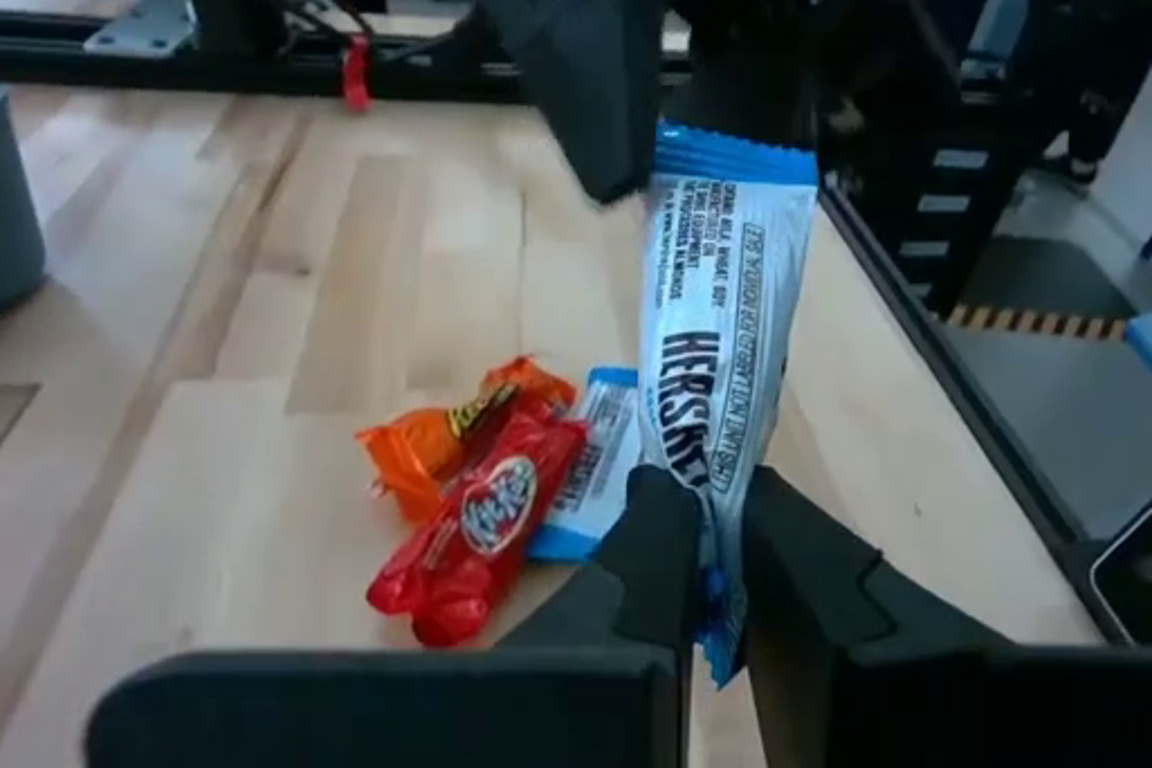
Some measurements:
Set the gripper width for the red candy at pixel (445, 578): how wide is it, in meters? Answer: It's about 0.03 m across.
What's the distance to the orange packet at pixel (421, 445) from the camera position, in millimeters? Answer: It's about 241 mm away.
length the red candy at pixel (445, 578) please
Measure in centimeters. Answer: Looks like 8 cm.
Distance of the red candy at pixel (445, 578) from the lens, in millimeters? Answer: The depth is 214 mm.
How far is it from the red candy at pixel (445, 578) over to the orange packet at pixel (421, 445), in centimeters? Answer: It's about 5 cm.
